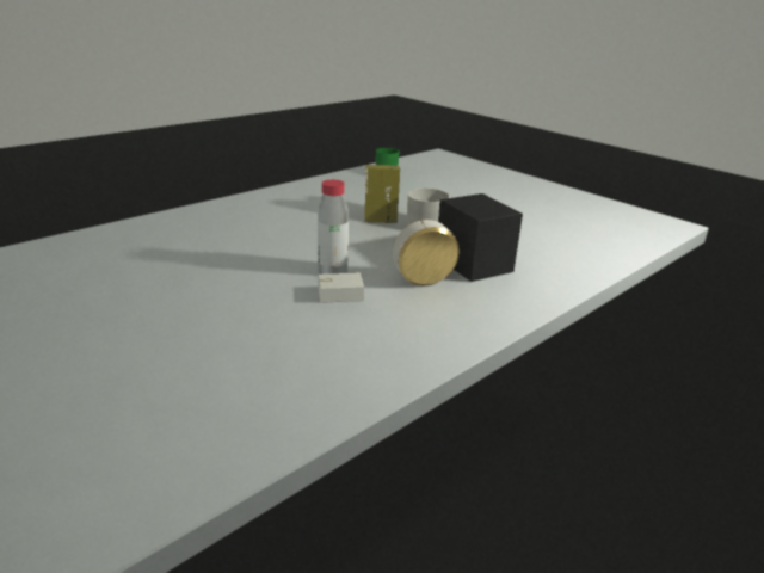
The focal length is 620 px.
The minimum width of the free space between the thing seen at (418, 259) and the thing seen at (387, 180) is 193 millimetres.
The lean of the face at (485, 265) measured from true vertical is 0°.
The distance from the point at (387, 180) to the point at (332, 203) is 218 millimetres.
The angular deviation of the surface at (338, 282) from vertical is 88°.
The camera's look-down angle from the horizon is 27°.
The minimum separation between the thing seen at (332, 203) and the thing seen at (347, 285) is 32 millimetres.
